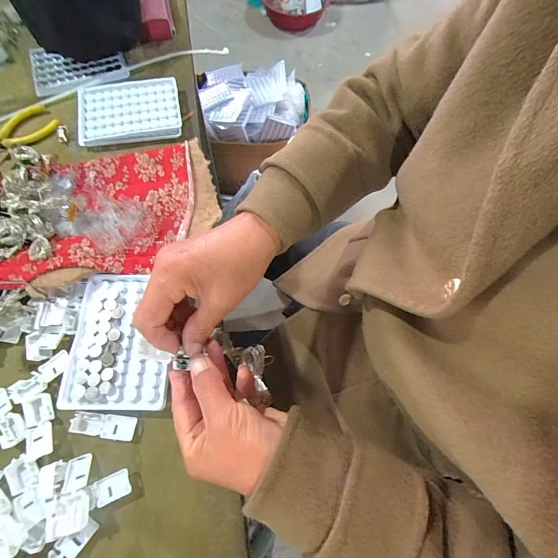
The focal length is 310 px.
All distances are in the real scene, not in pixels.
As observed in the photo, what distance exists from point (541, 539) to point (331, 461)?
115 millimetres

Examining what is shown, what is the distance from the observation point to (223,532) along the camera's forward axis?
26.1cm

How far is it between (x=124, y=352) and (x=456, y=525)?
0.298 meters

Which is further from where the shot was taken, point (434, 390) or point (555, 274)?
point (434, 390)

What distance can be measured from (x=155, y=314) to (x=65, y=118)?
400 mm

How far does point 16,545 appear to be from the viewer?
0.781 ft

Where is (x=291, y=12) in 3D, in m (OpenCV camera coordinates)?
(0.064, -1.331, 1.567)

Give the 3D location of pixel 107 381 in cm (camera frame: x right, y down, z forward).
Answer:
(-15.6, 9.3, 28.5)

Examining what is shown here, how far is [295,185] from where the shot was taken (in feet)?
0.830

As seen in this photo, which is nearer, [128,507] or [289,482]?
[289,482]

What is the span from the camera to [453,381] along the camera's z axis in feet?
0.603

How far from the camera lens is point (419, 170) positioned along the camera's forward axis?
21.1 cm

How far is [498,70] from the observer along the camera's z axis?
167 mm

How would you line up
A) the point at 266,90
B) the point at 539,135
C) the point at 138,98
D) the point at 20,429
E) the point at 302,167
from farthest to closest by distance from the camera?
the point at 266,90, the point at 138,98, the point at 20,429, the point at 302,167, the point at 539,135

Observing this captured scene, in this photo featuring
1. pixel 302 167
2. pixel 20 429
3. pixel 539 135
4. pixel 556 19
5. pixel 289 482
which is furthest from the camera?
pixel 20 429

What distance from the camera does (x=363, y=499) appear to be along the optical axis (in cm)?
19.5

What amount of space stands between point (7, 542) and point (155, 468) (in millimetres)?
109

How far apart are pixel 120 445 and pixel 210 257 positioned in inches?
7.72

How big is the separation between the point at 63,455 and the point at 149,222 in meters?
0.236

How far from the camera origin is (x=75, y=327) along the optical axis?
31.8cm

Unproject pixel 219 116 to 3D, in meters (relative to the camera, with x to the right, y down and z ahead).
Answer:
(-0.179, -0.484, 0.935)

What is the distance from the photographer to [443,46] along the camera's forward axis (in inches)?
8.92

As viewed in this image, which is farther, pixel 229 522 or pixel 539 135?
pixel 229 522
